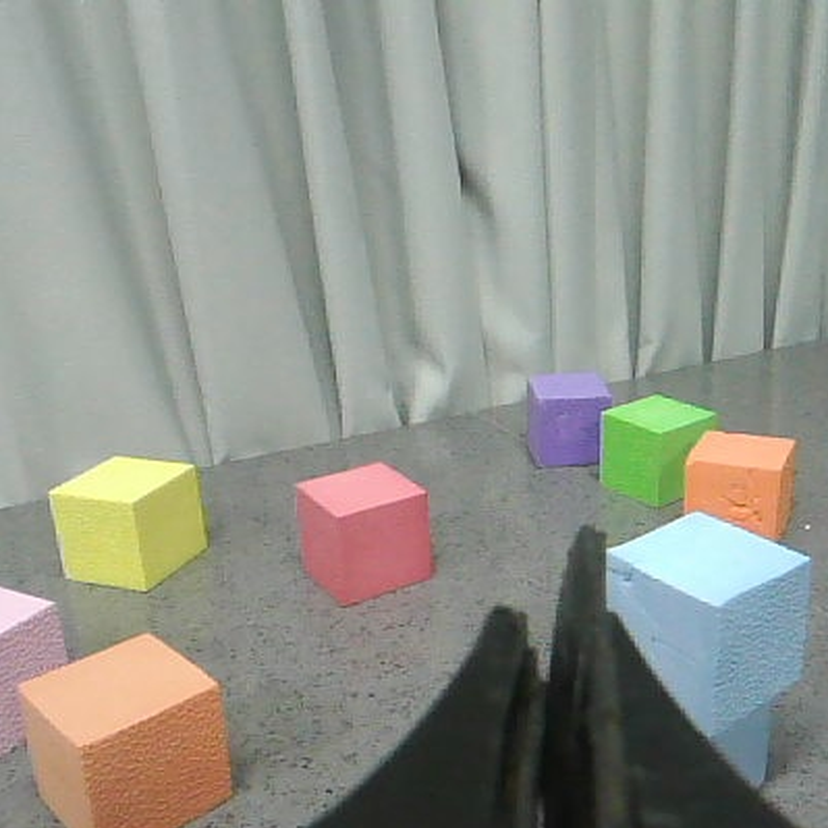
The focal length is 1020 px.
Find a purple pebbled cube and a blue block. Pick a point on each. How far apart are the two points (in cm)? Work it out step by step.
Purple pebbled cube: pixel (565, 403), depth: about 78.6 cm
Blue block: pixel (708, 596), depth: about 38.4 cm
Gap in the image plane: about 10.7 cm
Depth gap = 78.6 - 38.4 = 40.2 cm
Distance = sqrt(gap in the image plane^2 + depth gap^2) = sqrt(10.7^2 + 40.2^2) = 41.6 cm
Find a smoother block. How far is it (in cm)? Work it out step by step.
Position in the image: (127, 721)
Edge pixels: (38, 785), (222, 708)
Apparent size = sqrt((222 - 38)^2 + (785 - 708)^2) = 199 px
Real size: about 8.4 cm
Distance from the camera = focal length * real size / apparent size = 1020 * 8.4 / 199 = 43.1 cm
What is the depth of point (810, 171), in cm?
106.7
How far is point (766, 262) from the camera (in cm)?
110.5
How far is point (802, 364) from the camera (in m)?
1.073
